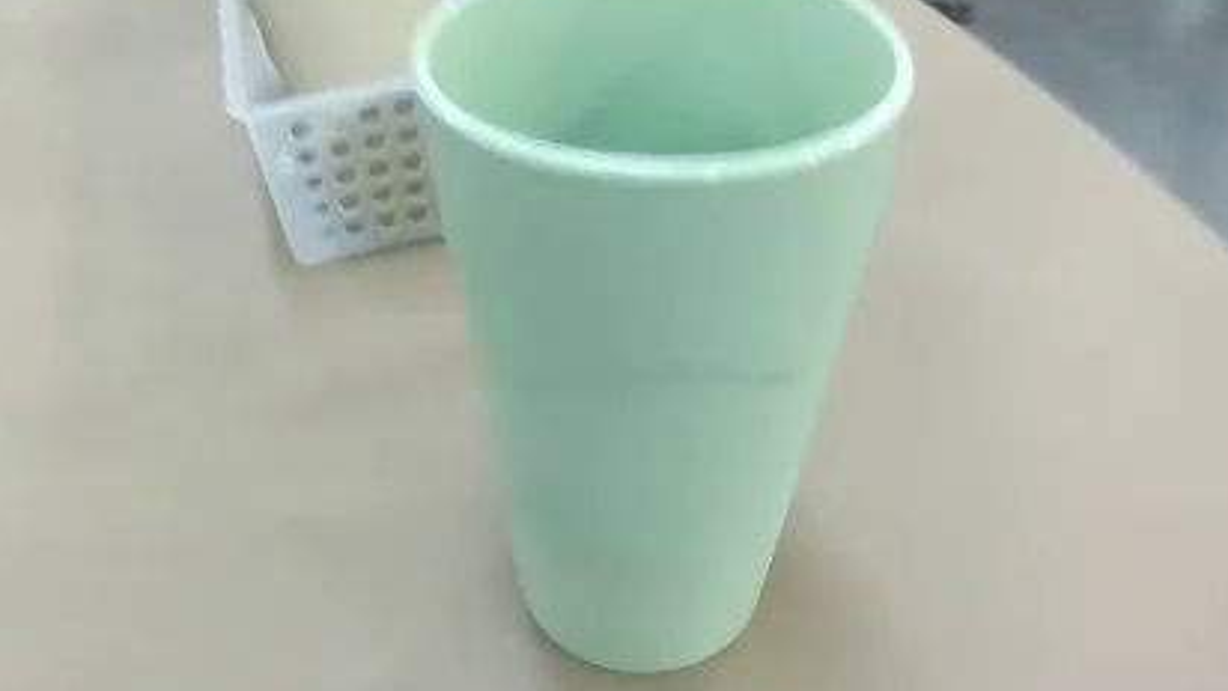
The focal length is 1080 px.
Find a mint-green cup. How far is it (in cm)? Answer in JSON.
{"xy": [666, 123], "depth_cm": 22.7}
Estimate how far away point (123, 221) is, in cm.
43.4
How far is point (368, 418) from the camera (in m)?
0.342
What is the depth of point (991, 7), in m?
2.278
